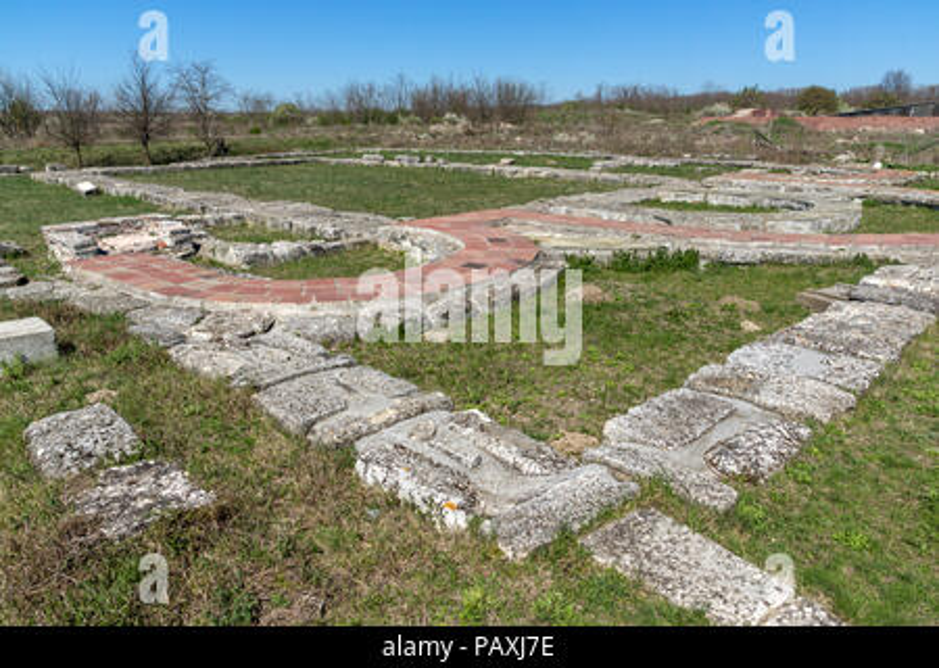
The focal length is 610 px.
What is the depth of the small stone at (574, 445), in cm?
317.4
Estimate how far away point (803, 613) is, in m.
1.836
